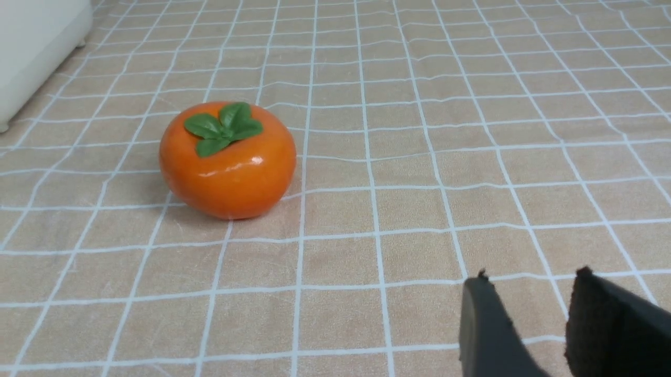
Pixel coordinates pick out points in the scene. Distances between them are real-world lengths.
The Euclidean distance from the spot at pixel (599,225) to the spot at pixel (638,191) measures 0.05 m.
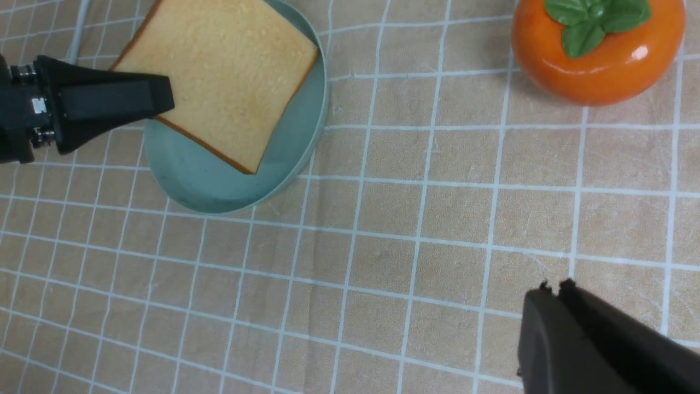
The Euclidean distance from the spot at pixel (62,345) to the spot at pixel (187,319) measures 0.16 m.
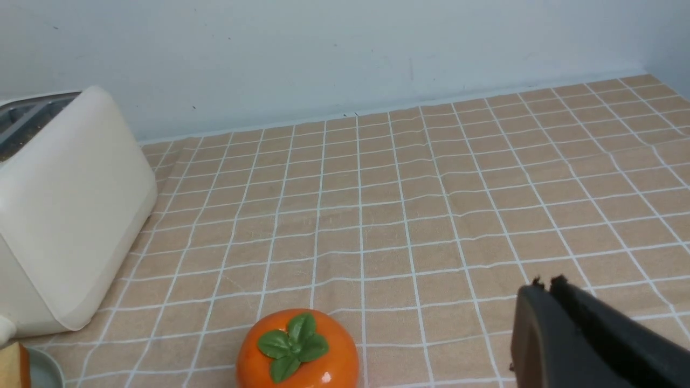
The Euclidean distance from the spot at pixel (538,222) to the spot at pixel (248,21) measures 0.46 m.
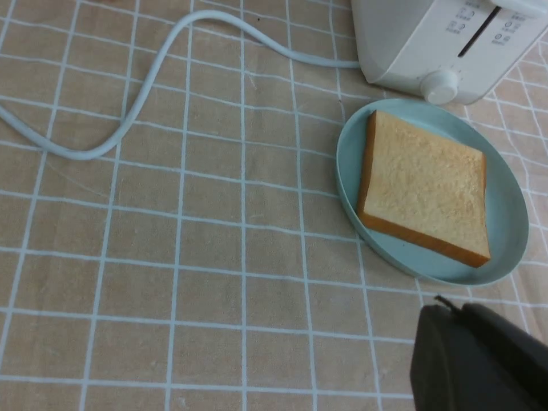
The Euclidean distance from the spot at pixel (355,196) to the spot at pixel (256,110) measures 0.11 m.
